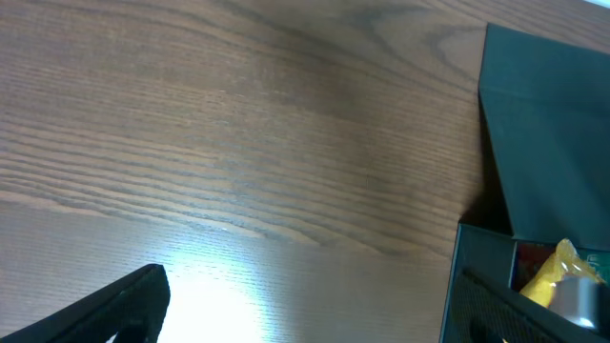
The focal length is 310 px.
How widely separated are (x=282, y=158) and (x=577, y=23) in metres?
0.412

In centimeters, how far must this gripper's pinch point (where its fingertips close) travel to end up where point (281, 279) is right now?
25.6

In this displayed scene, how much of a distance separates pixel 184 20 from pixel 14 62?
0.525 feet

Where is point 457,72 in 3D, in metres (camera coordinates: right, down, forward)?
(0.178, -0.118, 0.364)

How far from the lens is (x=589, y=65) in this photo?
0.394m

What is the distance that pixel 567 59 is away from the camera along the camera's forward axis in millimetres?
388

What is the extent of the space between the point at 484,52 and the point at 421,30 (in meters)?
0.085

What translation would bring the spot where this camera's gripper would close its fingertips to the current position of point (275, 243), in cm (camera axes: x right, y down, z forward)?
(-3.3, 4.3, 23.8)

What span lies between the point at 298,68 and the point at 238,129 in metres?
0.092

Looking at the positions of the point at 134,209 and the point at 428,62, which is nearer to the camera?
the point at 134,209

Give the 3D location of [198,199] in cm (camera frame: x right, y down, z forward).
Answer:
(-11.2, 2.8, 31.9)

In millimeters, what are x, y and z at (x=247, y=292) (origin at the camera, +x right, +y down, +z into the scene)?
(-64, 129, 330)

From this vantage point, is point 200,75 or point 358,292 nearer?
point 200,75

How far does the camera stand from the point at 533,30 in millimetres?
379

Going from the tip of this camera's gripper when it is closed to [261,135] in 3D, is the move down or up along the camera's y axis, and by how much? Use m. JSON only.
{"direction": "up", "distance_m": 0.072}

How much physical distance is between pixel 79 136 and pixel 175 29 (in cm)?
14.2

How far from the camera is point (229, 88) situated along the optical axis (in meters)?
0.321

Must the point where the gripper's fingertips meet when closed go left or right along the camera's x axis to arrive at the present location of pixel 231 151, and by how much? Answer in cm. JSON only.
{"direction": "left", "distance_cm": 7.9}

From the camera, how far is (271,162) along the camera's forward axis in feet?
1.083

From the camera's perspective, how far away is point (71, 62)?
29.6 cm

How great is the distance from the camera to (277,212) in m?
0.333

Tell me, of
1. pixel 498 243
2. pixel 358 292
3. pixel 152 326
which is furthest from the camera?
pixel 358 292

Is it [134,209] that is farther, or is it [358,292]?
[358,292]

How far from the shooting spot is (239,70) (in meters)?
0.322

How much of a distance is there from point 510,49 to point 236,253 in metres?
0.403

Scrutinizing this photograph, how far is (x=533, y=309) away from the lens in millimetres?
65

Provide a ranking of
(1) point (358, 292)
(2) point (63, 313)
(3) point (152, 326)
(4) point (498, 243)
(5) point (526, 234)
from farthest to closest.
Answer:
(1) point (358, 292) → (4) point (498, 243) → (5) point (526, 234) → (3) point (152, 326) → (2) point (63, 313)
